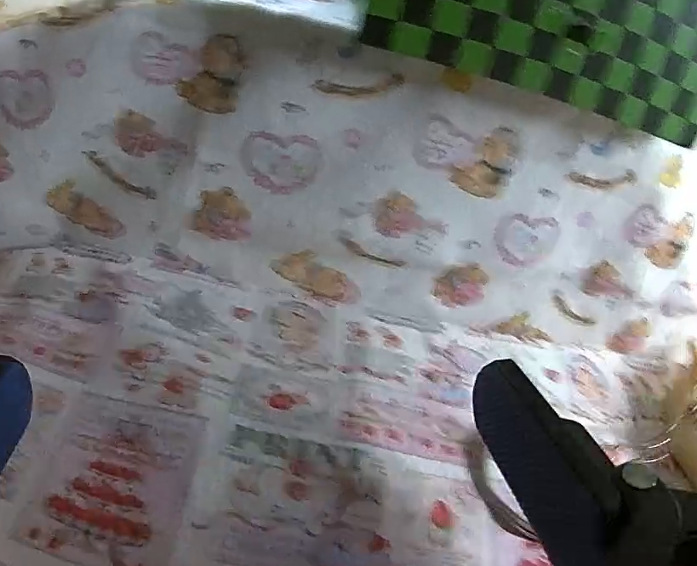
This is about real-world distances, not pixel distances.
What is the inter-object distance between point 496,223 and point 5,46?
0.838 ft

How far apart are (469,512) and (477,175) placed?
5.86 inches

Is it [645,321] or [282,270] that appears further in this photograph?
[645,321]

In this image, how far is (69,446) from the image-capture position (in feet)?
0.557

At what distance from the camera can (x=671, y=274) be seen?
0.275 metres

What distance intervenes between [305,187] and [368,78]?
0.059 m

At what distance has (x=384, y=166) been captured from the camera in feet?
0.770

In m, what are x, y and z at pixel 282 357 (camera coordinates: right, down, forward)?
(-0.030, 0.034, 0.237)

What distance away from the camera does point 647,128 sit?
20.1 centimetres

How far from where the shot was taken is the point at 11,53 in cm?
18.9

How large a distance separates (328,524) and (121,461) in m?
0.079

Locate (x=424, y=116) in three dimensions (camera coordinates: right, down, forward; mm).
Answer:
(35, -72, 220)

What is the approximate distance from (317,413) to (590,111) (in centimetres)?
17.0

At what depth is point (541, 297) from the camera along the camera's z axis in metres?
0.285

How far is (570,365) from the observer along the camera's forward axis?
0.288 metres

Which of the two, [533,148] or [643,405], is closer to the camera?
[533,148]

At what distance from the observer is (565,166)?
0.772 ft

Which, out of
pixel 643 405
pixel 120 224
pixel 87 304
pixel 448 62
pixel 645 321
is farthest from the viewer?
pixel 645 321

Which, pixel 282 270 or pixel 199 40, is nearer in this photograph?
pixel 199 40

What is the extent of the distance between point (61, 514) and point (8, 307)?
11.8 centimetres

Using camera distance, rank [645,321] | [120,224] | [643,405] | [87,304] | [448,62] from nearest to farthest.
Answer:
[448,62], [87,304], [120,224], [643,405], [645,321]

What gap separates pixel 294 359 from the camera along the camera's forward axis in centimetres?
23.8

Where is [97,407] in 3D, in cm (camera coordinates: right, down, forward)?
(-9.7, 5.2, 18.7)
